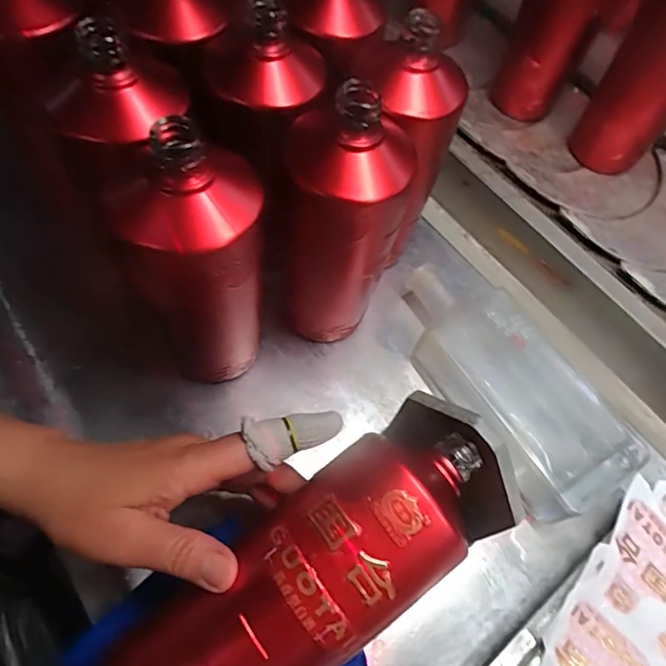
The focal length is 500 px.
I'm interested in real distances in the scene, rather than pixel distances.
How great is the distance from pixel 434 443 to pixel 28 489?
22.2 centimetres

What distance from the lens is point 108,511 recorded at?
246mm

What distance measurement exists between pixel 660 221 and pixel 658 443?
9.13 inches

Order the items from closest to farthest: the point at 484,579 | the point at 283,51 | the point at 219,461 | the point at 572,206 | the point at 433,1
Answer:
the point at 219,461, the point at 283,51, the point at 484,579, the point at 572,206, the point at 433,1

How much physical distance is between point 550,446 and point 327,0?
1.229 feet

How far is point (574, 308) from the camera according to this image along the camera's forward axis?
50.5cm

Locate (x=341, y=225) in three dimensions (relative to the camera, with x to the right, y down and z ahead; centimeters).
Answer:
(0.5, -6.6, 30.4)

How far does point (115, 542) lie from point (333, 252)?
0.682 feet

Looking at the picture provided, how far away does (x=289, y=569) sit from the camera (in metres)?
0.23

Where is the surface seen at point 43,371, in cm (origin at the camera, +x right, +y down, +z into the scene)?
(-23.2, 3.1, 39.7)

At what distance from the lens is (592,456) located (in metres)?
0.37

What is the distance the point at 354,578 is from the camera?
0.23 m

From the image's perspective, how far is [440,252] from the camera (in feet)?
1.62

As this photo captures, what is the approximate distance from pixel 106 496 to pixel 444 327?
0.27m

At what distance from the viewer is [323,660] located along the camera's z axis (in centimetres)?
24.2

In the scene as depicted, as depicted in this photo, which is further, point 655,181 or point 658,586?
point 655,181

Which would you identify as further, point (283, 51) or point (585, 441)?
point (585, 441)

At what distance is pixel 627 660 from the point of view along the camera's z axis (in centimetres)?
34.1

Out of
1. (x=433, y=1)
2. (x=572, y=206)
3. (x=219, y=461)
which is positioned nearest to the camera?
(x=219, y=461)

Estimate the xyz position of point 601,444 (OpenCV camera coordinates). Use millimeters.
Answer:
(201, 84, 372)

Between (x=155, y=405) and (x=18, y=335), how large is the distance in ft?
0.41

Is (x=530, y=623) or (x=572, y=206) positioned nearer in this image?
(x=530, y=623)

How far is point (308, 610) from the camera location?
0.23m
